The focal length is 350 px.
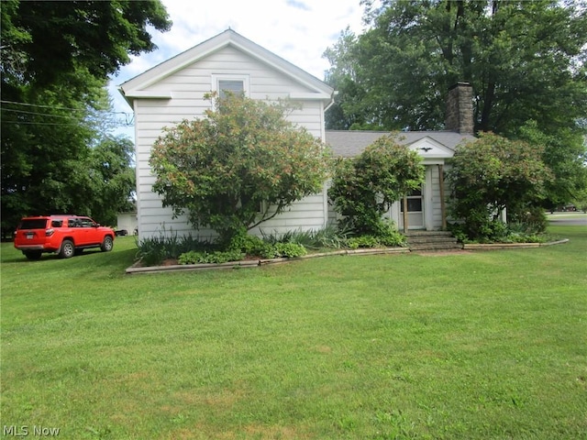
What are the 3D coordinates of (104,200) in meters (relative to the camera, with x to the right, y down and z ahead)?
(-15.34, -1.60, 28.52)

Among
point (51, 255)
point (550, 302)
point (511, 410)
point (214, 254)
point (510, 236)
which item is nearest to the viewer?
point (511, 410)

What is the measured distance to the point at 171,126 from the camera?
10312 mm

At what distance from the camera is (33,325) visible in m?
4.64

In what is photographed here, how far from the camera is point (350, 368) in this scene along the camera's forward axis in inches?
121

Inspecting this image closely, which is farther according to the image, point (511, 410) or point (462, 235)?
point (462, 235)

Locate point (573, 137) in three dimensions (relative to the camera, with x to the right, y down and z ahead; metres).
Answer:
(15.42, -4.57, 19.38)

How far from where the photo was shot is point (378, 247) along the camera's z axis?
10.1m

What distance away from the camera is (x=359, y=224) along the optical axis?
10641 mm

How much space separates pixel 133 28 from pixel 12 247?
546 inches

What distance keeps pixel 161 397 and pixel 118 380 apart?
54 cm

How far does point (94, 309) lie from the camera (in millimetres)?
5320

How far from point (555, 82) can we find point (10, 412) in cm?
2300

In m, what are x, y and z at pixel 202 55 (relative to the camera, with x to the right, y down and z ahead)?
(-2.69, -4.85, 10.37)

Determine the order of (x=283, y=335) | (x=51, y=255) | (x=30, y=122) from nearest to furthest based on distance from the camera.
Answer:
1. (x=283, y=335)
2. (x=51, y=255)
3. (x=30, y=122)

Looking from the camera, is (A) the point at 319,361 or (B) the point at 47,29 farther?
(B) the point at 47,29

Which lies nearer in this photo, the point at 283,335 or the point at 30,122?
the point at 283,335

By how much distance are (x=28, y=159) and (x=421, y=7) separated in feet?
82.2

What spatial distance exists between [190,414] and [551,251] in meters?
10.5

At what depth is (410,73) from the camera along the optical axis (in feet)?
65.5

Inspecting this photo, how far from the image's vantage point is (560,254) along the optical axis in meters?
9.00

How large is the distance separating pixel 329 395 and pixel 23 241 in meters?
13.9

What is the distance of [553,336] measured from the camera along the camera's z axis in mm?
3619
